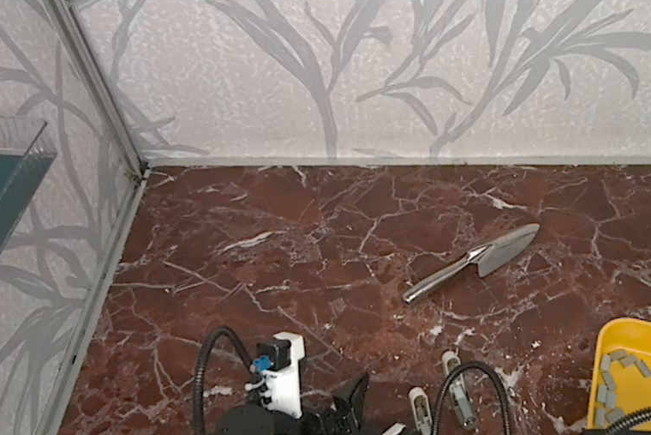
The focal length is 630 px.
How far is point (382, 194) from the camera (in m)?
1.190
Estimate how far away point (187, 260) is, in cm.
109.8
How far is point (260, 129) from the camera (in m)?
1.223
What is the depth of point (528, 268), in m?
1.085
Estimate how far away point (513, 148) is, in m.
1.261
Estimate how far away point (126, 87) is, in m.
1.131
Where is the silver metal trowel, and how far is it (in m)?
(489, 256), 1.081 m
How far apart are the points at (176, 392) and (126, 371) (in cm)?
9.0
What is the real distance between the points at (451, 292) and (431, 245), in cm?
10.5
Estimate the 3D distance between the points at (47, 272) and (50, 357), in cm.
13.5
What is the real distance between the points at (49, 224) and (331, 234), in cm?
45.2
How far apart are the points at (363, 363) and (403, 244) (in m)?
0.239
